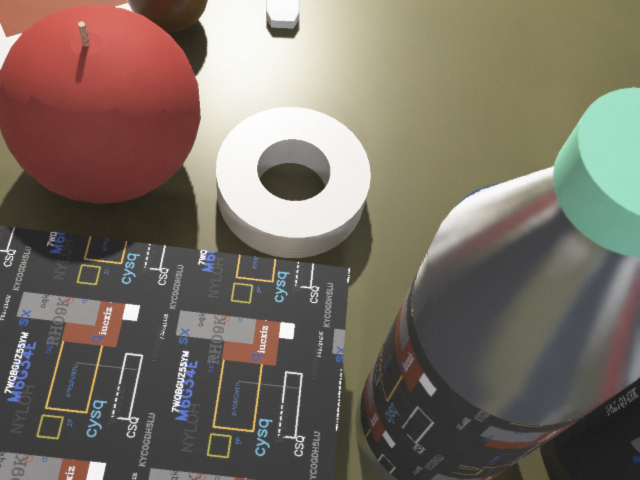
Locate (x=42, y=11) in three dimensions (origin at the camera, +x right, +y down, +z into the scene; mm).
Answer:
(-139, -114, 390)

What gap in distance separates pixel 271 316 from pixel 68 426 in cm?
8.0

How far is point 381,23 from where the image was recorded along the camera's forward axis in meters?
0.41

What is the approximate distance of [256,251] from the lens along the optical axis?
338 millimetres

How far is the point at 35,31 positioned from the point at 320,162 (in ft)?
0.42

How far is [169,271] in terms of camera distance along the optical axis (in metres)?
0.29

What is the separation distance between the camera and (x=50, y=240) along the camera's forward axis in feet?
0.97

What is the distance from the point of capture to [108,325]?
283 millimetres

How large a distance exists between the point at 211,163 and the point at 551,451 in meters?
0.19

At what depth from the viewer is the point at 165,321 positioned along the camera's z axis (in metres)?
0.28

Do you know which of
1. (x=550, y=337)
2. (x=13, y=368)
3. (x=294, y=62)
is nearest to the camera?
(x=550, y=337)

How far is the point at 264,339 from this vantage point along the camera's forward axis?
286 mm

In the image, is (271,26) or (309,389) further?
(271,26)

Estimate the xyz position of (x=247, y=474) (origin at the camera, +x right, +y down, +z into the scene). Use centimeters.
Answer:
(-2.4, 7.9, 26.3)

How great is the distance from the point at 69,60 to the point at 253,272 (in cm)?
10.3

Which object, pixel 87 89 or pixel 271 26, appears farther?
pixel 271 26

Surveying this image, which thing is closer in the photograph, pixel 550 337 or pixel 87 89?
pixel 550 337

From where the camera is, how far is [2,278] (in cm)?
28.7

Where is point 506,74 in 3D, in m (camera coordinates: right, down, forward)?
(0.095, -0.085, 0.399)

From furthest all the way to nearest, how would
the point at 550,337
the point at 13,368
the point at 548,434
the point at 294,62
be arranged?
the point at 294,62 → the point at 13,368 → the point at 548,434 → the point at 550,337

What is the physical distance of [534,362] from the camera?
0.17 m

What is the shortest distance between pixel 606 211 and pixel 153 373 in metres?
0.18

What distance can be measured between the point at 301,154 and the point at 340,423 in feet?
0.40
